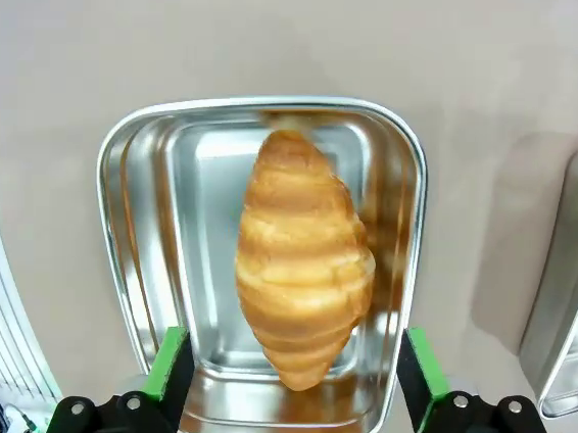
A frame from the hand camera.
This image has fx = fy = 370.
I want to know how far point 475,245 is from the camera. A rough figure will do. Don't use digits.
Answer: Twenty centimetres
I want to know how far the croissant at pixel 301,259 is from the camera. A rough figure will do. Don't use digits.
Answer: Fifteen centimetres
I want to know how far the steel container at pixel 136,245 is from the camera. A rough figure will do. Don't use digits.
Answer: Sixteen centimetres
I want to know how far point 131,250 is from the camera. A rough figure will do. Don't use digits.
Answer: Sixteen centimetres
